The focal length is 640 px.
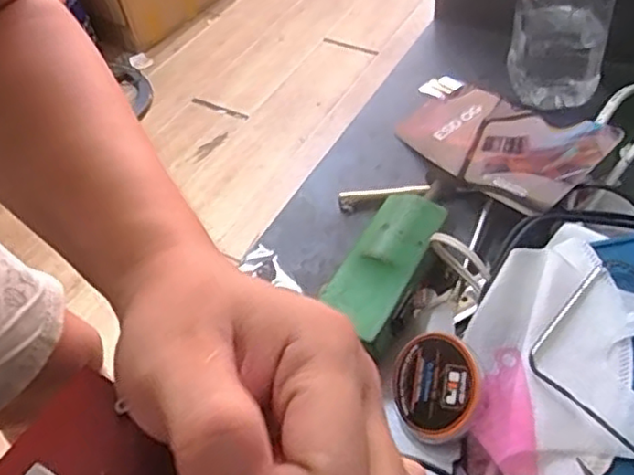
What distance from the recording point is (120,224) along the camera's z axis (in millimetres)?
279

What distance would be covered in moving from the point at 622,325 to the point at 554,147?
0.125 metres

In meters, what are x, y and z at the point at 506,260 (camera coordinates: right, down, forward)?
(0.095, 0.011, 0.323)

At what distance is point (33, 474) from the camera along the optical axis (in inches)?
7.81

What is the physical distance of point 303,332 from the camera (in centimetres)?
20.3

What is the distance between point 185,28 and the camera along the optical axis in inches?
79.82

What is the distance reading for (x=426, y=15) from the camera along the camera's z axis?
6.340 feet

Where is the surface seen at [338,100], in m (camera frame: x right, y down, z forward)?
(0.059, -0.377, 1.730)

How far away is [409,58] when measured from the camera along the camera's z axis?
0.518m

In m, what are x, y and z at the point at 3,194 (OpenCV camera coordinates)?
(-0.165, -0.024, 0.346)

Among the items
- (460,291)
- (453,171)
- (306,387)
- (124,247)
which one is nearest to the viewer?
(306,387)

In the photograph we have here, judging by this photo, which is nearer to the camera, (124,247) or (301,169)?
(124,247)

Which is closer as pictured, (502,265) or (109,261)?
(109,261)

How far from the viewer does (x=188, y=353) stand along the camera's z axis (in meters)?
0.199

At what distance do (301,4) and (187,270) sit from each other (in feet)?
6.445

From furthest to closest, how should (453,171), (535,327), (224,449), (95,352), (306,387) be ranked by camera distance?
(95,352) → (453,171) → (535,327) → (306,387) → (224,449)

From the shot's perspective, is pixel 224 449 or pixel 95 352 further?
pixel 95 352

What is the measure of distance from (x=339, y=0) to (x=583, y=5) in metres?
1.706

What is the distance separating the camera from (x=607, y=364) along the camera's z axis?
0.299 m

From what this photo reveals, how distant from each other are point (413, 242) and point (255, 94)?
1518mm

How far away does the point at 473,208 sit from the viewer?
15.90 inches

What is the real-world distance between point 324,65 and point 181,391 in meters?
1.774
